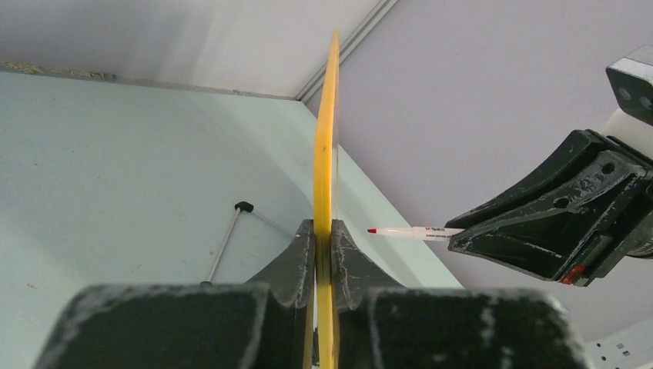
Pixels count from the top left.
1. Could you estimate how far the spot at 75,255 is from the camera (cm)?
Approximately 25.1 cm.
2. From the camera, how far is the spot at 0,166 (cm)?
The spot at 0,166 sits about 25.6 cm away.
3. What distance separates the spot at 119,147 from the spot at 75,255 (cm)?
That's roughly 14.1 cm.
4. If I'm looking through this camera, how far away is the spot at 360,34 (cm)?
About 83.9 cm from the camera.
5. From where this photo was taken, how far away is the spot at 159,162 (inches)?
Depth: 15.0 in.
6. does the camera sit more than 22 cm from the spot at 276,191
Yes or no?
yes
